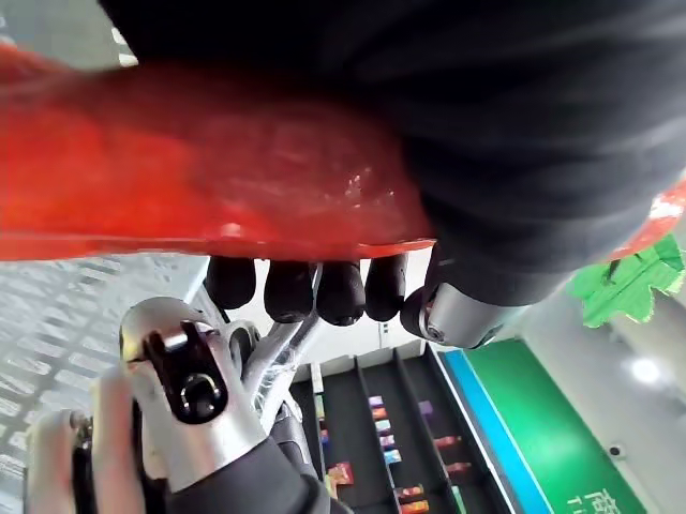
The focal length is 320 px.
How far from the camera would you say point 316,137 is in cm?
7.4

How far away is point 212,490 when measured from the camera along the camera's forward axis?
6.8 cm

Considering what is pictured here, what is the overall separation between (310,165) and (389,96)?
2.4cm

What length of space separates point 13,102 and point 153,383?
0.07m

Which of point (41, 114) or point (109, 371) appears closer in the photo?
point (41, 114)

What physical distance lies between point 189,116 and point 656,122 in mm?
87

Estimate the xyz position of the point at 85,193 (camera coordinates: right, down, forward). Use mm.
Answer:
(-59, -17, 72)

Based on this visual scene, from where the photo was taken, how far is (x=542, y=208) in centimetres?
5.8

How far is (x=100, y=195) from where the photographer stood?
0.07 m

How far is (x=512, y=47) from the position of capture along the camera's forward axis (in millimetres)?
45

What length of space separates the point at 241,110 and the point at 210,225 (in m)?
0.03

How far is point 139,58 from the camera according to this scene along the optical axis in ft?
0.24

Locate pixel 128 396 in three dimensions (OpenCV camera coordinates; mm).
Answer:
(-65, 38, 95)

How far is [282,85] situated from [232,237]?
38 millimetres

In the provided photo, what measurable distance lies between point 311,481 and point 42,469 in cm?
7.6

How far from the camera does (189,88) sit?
0.07 metres

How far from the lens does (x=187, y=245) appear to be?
0.09 meters

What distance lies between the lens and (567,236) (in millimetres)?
63

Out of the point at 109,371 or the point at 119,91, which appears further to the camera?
the point at 109,371

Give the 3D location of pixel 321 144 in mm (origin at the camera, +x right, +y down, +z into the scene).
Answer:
(-7, -29, 75)
